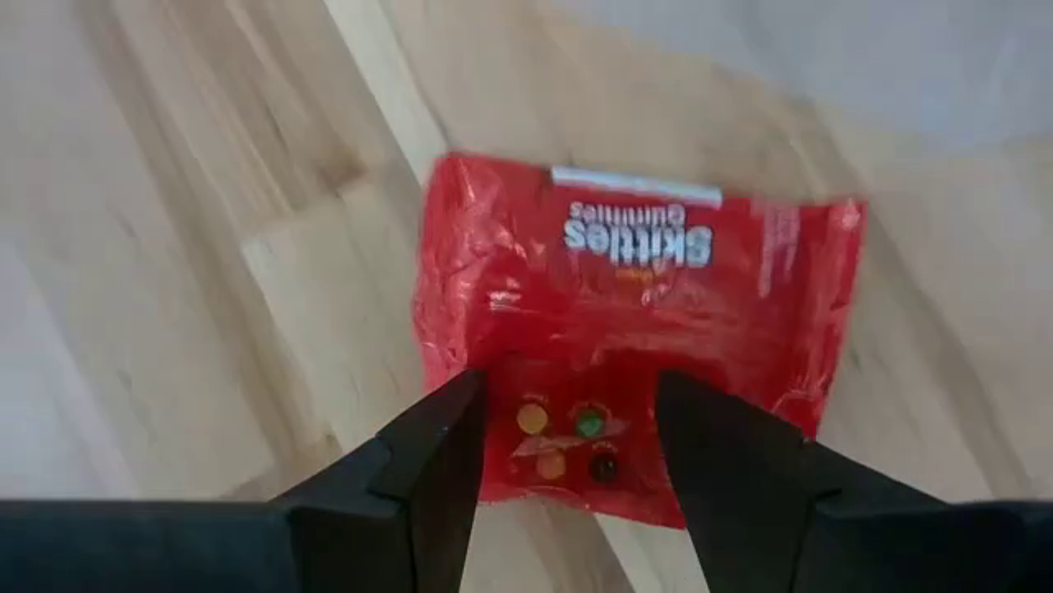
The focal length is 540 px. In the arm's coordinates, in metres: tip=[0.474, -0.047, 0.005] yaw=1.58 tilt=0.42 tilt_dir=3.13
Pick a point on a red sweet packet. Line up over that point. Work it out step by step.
Red sweet packet: pixel (640, 313)
Where the gripper would land: (577, 392)
Error right in the picture ~ 0.013 m
Error up in the picture ~ 0.017 m
Picture right, in the arm's axes = (cos(yaw), sin(yaw)) = (cos(1.58), sin(1.58)) = (-0.009, 1.000)
Picture up, in the arm's axes = (-sin(yaw), cos(yaw)) = (-1.000, -0.009)
Move = error right * picture right + error up * picture up = 0.013 * (-0.009, 1.000) + 0.017 * (-1.000, -0.009) = (-0.017, 0.013) m
Target = tip + move = (0.474, -0.047) + (-0.017, 0.013) = (0.457, -0.034) m
Distance to move = sqrt((-0.017)**2 + 0.013**2) = 0.021 m
Lined up before moving (within 0.02 m)? 0.021 >= 0.02, so no
